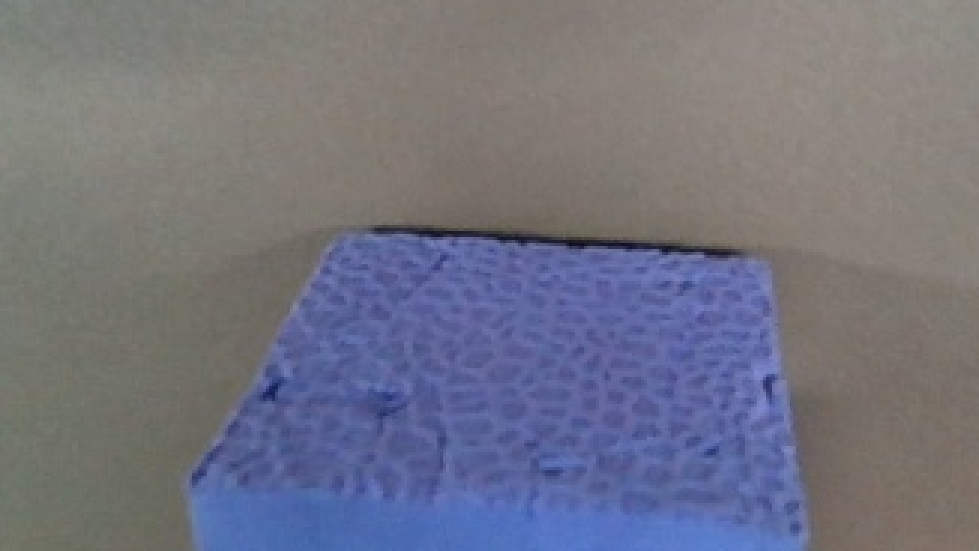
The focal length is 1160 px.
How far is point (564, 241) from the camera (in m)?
0.166
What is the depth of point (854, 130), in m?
0.158
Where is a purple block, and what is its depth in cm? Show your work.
Location: (498, 507)
Opposite edges: (196, 535), (804, 530)
Apparent span = √((804 - 196)² + (535 - 530)²) = 608 px
True span ≈ 6.0 cm
Distance from the camera = focal length · true span / apparent span = 1160 · 6.0 / 608 = 11.4 cm
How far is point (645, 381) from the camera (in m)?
0.134
